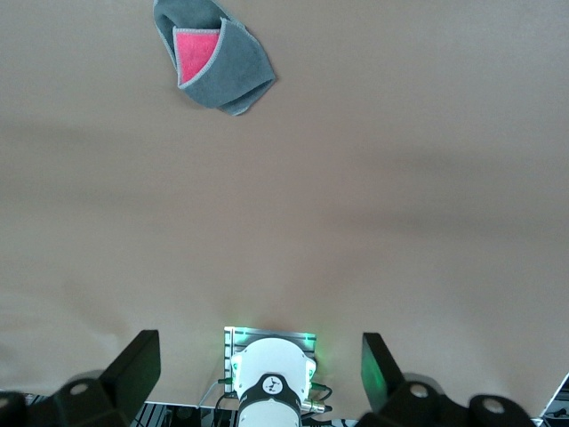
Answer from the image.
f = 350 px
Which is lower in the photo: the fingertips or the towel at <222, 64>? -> the fingertips
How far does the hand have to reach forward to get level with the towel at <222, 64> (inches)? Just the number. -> 13.1
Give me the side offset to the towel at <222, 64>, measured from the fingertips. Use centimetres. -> left 7.3
